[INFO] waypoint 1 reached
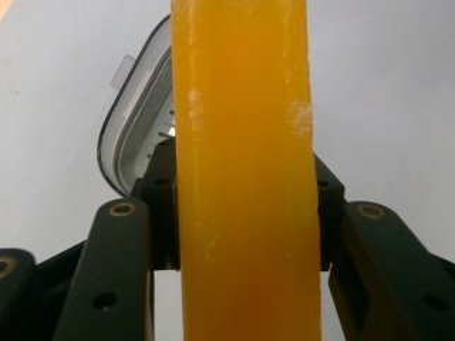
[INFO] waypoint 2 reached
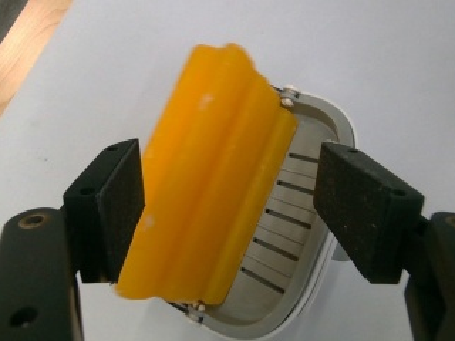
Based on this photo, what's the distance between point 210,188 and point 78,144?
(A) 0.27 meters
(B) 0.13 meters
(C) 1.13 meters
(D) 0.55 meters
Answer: (B)
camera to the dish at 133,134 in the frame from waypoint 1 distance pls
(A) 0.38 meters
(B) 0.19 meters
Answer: (B)
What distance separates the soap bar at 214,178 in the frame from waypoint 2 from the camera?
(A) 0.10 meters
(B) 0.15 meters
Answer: (B)
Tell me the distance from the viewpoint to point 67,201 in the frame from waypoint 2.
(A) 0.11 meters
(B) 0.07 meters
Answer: (B)
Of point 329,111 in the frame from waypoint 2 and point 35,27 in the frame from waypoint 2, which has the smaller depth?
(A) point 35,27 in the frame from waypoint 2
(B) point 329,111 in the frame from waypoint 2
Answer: (B)
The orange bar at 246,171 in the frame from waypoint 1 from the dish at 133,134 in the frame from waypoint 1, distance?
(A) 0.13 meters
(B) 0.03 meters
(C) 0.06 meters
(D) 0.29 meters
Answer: (A)
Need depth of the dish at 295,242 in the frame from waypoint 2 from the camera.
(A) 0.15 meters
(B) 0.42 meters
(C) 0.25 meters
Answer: (A)
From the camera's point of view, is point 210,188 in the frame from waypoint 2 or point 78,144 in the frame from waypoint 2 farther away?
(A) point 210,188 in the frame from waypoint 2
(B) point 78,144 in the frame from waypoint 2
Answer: (B)
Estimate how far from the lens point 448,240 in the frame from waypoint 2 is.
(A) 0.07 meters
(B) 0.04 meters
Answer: (A)
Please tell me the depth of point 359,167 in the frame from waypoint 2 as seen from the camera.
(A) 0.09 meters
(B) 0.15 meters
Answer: (A)
